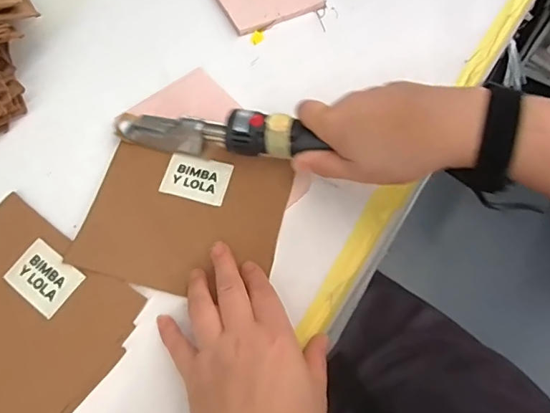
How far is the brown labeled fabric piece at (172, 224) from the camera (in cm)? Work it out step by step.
Endpoints: (89, 208), (275, 253)
Actual size ≈ 16.6 cm
Apparent size = √((275 − 89)² + (253 − 208)²) = 191 px
Focal length ≈ 460 px
Depth = focal length × actual size / apparent size = 460 × 16.6 / 191 = 40.0 cm
